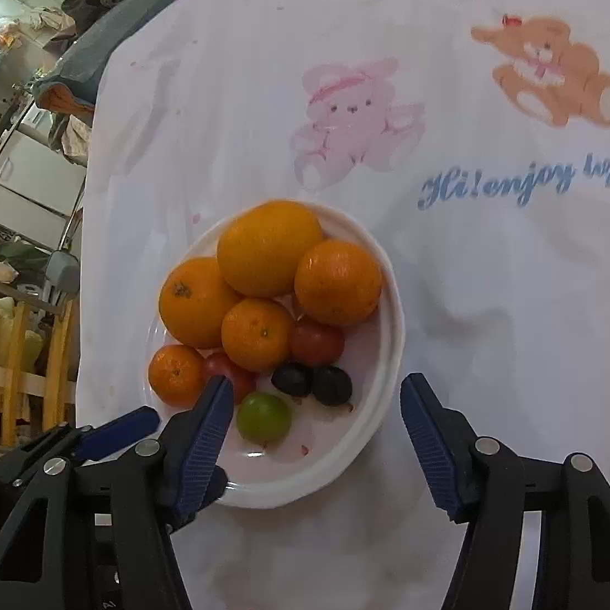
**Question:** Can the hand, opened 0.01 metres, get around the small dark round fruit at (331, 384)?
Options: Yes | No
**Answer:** No

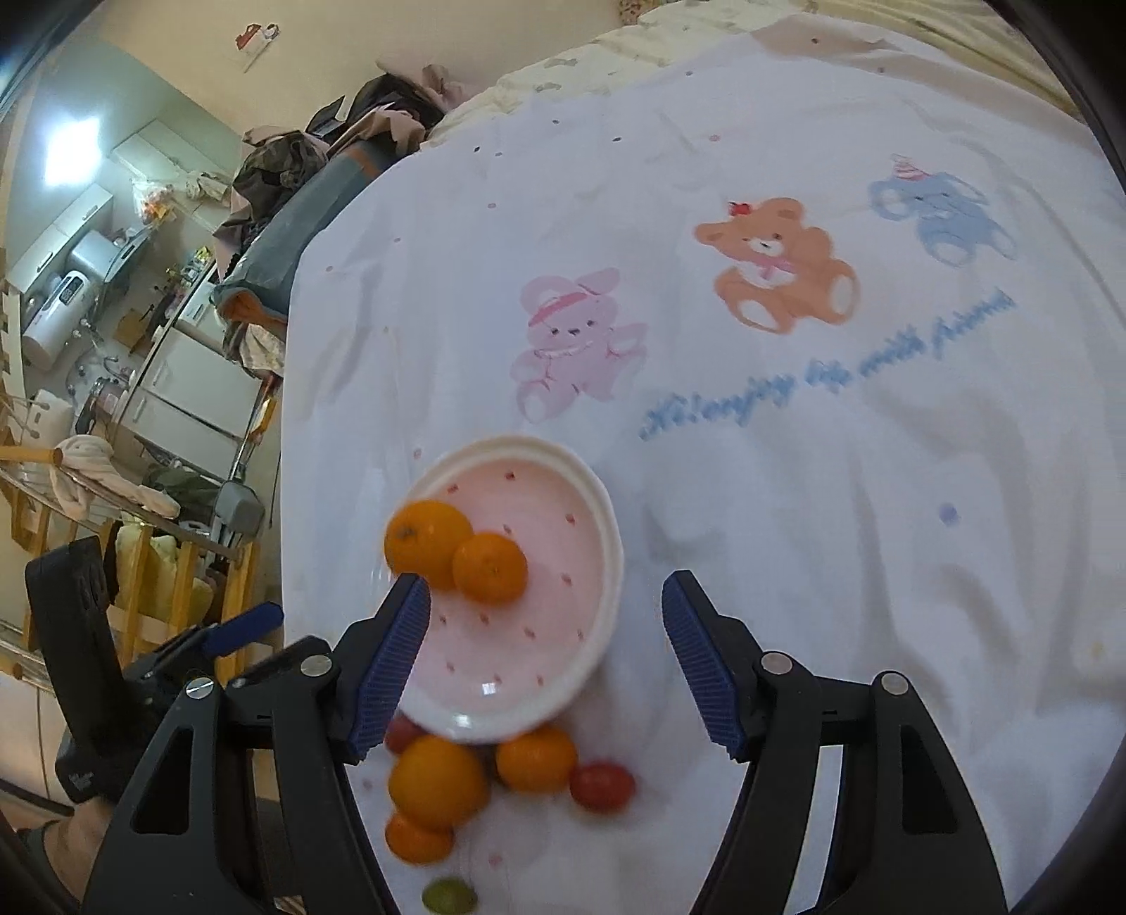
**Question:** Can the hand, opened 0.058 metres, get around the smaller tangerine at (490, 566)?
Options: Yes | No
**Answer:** Yes

